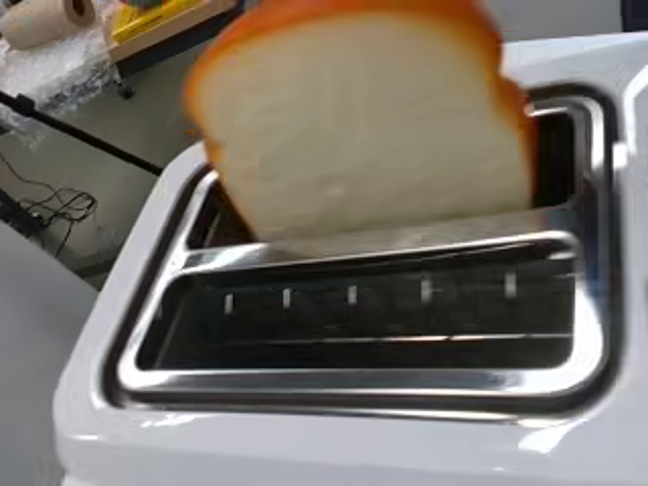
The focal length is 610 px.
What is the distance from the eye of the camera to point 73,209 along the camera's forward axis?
155.4 centimetres

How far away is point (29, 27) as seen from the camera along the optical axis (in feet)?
3.080

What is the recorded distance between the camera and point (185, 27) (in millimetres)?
790
